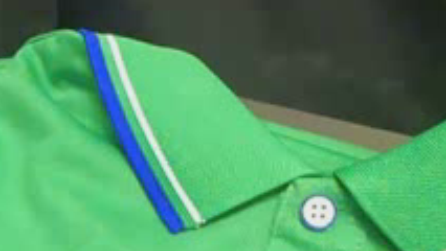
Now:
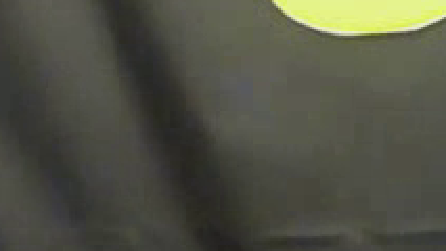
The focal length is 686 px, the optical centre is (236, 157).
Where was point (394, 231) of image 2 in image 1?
out of view
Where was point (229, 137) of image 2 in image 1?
out of view
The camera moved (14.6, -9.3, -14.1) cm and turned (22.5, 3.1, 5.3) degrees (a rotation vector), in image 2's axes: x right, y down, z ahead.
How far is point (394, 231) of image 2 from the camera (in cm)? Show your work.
In image 1: out of view, so can't triangulate
Depth ≈ 85.4 cm
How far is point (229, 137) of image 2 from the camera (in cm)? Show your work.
In image 1: out of view, so can't triangulate
Depth ≈ 89.0 cm
